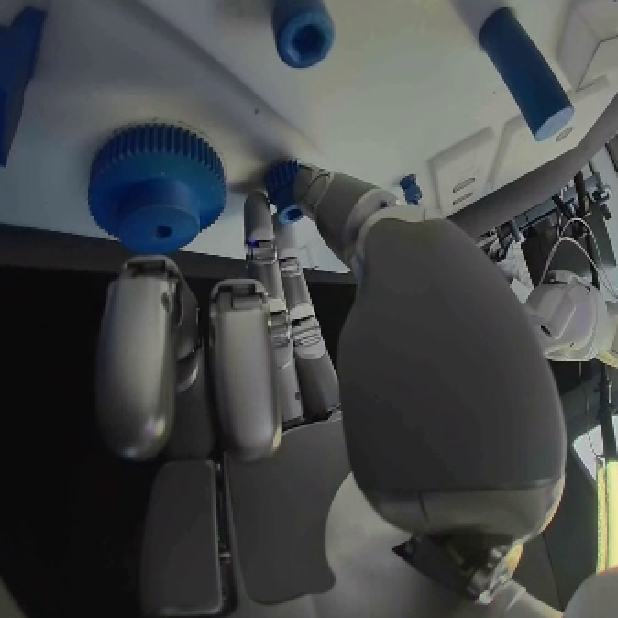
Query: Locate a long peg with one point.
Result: (525,72)
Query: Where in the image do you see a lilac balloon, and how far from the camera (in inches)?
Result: Not in the image.
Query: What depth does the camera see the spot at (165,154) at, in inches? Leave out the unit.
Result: 3.0
